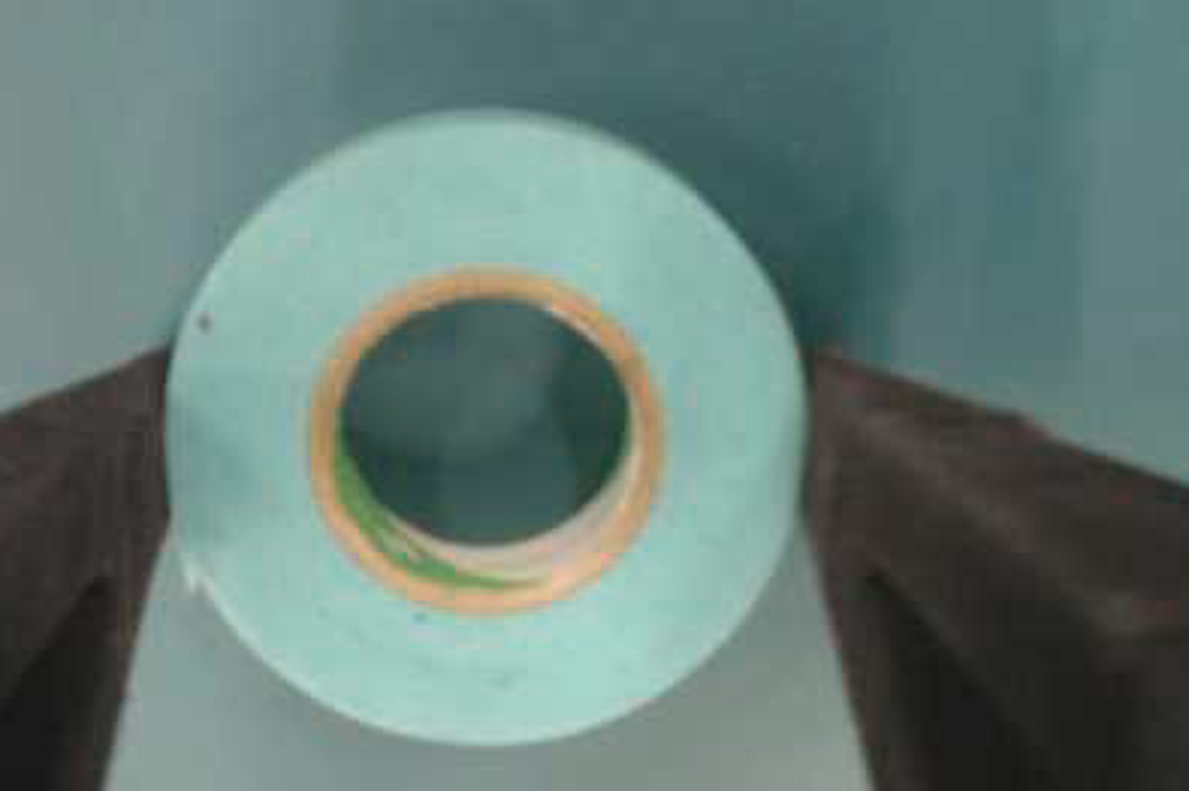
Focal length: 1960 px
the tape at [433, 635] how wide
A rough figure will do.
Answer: 5 centimetres
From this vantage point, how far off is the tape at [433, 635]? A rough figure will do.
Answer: 17 centimetres
